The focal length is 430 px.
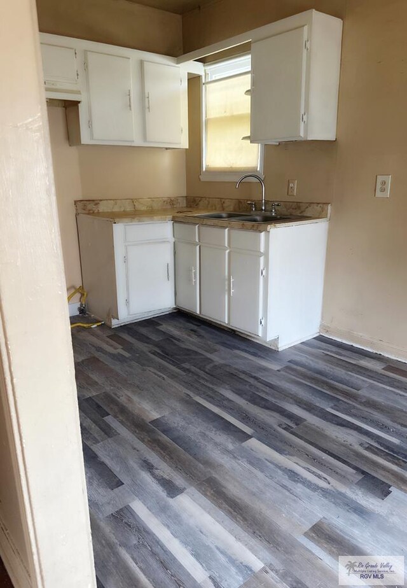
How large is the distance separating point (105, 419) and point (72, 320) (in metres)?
1.63

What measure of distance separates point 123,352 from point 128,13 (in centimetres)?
279

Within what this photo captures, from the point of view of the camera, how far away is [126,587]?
4.24 feet

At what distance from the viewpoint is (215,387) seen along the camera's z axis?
8.18 ft

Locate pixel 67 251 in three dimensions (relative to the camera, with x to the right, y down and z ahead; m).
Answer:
(-1.14, -0.35, 3.63)

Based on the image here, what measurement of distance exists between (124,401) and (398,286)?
181 centimetres

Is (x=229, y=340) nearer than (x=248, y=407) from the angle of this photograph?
No

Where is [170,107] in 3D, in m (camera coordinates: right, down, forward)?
(-0.28, -1.57, 3.66)

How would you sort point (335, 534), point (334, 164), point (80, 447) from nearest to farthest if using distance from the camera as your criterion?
point (80, 447) < point (335, 534) < point (334, 164)

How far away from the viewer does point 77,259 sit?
3.70 metres

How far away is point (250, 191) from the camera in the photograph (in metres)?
3.62

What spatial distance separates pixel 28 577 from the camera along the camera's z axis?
117cm

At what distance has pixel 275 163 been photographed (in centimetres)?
335

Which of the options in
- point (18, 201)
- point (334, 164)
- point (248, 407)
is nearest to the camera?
point (18, 201)

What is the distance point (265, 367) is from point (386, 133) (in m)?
1.62

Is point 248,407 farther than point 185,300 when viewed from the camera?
No

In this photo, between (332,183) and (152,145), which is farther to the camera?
(152,145)

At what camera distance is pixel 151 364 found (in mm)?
2803

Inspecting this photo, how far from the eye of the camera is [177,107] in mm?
3715

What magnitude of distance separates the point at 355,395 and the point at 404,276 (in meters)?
0.84

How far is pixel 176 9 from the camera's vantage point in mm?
3797

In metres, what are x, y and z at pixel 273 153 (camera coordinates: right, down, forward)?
(0.54, -1.09, 3.35)

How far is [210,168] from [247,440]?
2.70 m
